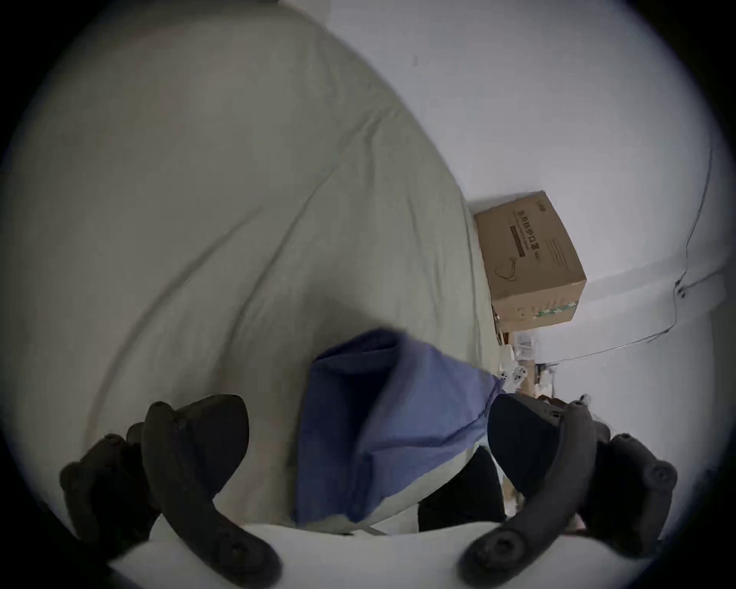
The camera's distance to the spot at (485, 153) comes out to 82.4 centimeters.
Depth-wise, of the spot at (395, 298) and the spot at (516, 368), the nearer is the spot at (395, 298).
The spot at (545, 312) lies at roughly 92.8 centimeters from the camera.
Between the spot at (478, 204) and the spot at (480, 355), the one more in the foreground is the spot at (480, 355).
